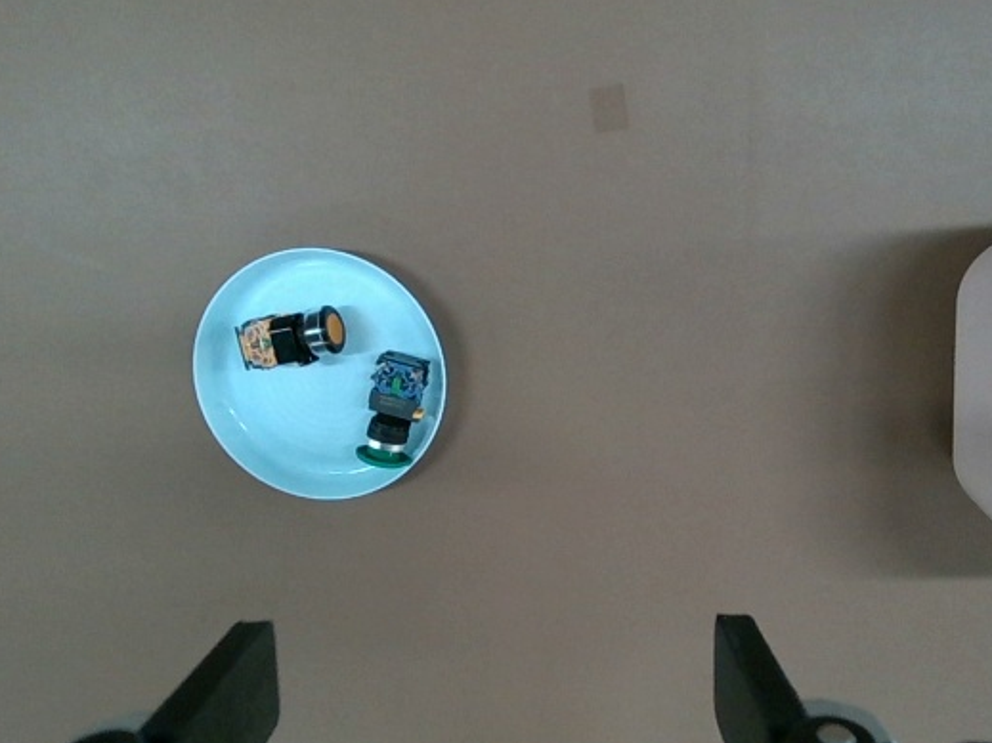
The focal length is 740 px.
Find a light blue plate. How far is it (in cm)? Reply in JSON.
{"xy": [287, 421], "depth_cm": 55.2}
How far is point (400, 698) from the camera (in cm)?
59.2
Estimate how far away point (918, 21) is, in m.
0.47
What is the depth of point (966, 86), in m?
0.48
